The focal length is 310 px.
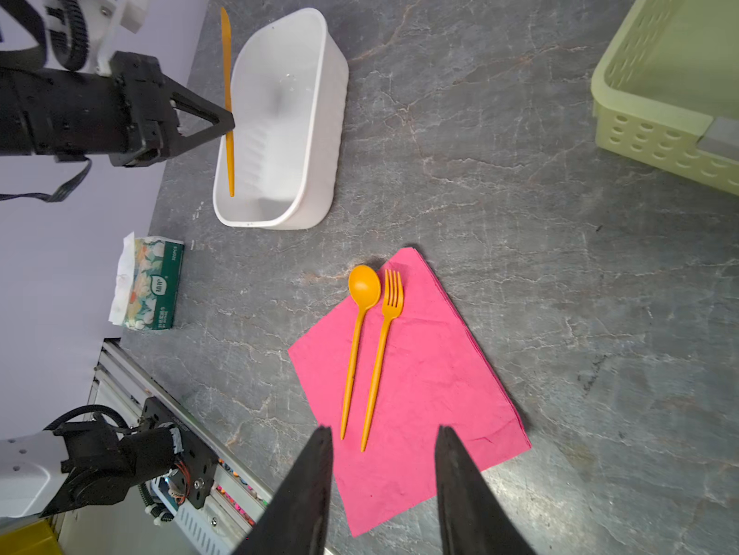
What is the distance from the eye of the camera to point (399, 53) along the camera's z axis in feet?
1.180

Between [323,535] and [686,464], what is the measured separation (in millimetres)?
260

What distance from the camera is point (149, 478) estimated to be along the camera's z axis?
447 millimetres

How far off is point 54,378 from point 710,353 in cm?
94.2

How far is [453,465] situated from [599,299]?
0.746ft

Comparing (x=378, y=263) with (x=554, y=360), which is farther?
(x=378, y=263)

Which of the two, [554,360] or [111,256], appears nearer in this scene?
[554,360]

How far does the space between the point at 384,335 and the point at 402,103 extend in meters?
0.245

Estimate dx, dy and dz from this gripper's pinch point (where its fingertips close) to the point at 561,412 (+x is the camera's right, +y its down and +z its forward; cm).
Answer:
(14.9, 5.2, 14.7)

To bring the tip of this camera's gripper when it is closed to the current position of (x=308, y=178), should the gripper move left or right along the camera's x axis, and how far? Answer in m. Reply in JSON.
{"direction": "left", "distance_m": 0.067}

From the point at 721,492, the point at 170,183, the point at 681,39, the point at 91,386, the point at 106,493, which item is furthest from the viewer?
the point at 91,386

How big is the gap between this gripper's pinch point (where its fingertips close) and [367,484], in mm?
270

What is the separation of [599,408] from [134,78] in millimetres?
425

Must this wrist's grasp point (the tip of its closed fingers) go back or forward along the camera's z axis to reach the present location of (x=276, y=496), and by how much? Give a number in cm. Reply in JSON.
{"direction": "back", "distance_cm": 2.7}

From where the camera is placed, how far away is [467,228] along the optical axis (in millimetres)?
296

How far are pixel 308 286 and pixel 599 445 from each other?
0.317 m

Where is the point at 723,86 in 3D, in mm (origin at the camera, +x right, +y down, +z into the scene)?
(252, -127, 205)

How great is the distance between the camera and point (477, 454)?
0.266 meters

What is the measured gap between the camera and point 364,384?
336mm

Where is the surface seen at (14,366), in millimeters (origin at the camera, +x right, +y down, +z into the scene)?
(-618, 145, 576)

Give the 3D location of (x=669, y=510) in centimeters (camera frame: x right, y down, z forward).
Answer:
(20.3, 14.7, 20.5)

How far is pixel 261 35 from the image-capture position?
40.0cm

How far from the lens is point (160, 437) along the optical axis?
1.507 feet

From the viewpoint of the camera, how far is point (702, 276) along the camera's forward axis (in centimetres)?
20.6

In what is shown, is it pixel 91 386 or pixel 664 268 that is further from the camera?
pixel 91 386

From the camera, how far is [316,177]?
13.50 inches

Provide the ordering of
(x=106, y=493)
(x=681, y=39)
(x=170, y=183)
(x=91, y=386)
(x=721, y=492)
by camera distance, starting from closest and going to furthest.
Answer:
(x=721, y=492) < (x=681, y=39) < (x=106, y=493) < (x=170, y=183) < (x=91, y=386)
